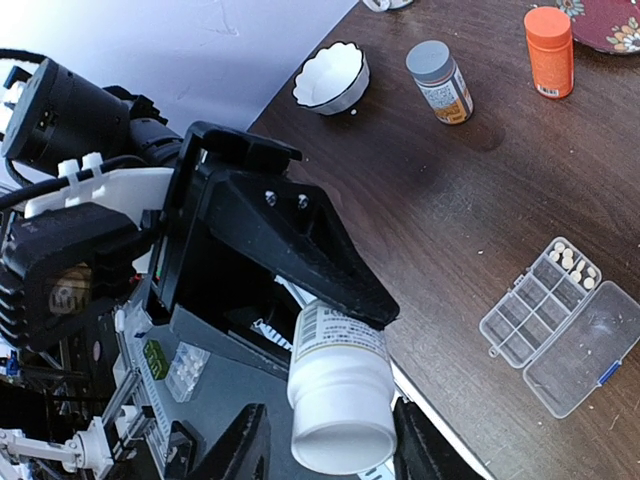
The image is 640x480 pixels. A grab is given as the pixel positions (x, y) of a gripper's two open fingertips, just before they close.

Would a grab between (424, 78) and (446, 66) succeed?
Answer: No

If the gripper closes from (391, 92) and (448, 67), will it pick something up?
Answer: No

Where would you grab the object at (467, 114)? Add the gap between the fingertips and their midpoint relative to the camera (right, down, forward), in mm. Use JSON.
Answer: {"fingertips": [[409, 87], [464, 62]], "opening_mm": 73, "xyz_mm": [128, -187, 344]}

